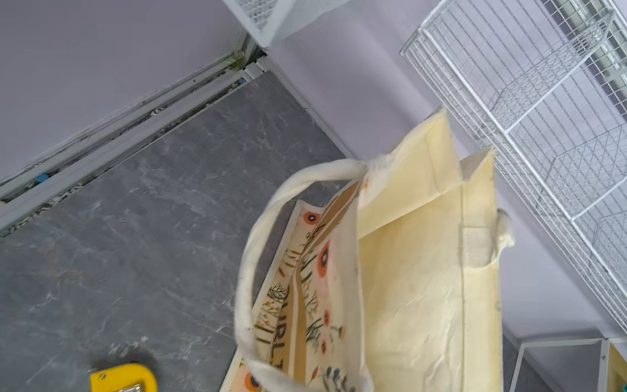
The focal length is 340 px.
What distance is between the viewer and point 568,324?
1.916ft

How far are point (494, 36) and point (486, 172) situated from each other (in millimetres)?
213

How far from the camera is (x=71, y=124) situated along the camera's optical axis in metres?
0.440

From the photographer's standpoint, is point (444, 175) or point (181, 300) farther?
point (181, 300)

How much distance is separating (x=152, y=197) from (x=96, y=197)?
0.057 meters

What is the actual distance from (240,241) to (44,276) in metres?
0.206

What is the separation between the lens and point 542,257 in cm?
54.8

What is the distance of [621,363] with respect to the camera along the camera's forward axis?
1.685ft

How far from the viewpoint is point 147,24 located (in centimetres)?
42.1

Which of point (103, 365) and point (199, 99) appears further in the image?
point (199, 99)

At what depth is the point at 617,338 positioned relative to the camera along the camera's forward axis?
20.57 inches

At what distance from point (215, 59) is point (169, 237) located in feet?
0.966

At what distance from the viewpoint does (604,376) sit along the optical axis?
19.10 inches

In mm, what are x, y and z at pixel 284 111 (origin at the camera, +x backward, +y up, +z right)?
(-607, 131, -46)

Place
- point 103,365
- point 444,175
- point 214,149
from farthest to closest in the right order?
point 214,149
point 103,365
point 444,175

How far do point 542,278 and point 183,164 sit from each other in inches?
24.22

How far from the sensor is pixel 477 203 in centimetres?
29.3

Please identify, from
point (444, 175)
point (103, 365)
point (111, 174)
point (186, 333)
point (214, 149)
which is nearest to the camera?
point (444, 175)

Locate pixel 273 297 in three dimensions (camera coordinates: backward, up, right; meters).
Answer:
(-0.467, -0.132, -0.052)

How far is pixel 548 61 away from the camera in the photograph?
0.406 meters

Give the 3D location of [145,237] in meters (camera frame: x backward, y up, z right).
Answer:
(-0.432, -0.049, -0.199)

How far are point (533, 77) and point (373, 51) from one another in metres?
0.224

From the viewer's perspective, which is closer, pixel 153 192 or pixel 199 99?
pixel 153 192
